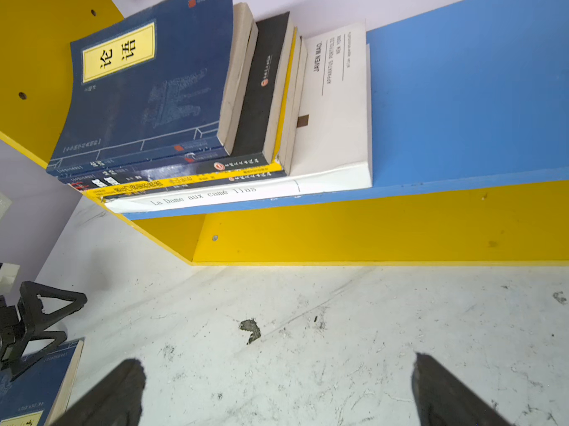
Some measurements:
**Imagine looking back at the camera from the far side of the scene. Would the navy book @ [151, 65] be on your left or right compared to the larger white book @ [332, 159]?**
Right

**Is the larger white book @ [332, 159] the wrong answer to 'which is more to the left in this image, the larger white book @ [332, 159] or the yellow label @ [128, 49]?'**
Yes

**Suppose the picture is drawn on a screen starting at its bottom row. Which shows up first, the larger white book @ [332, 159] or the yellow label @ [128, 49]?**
The larger white book

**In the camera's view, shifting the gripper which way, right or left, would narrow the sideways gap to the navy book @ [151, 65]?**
Left

